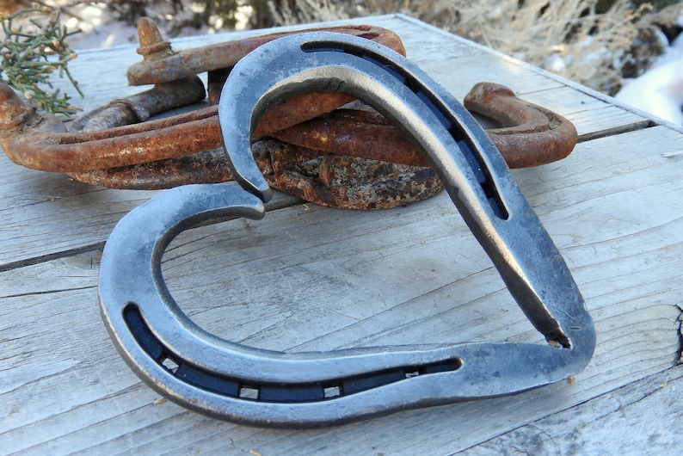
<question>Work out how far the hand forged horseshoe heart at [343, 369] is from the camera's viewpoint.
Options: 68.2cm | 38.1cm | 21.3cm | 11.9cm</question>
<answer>21.3cm</answer>
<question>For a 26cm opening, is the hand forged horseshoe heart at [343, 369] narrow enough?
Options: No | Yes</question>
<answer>Yes</answer>
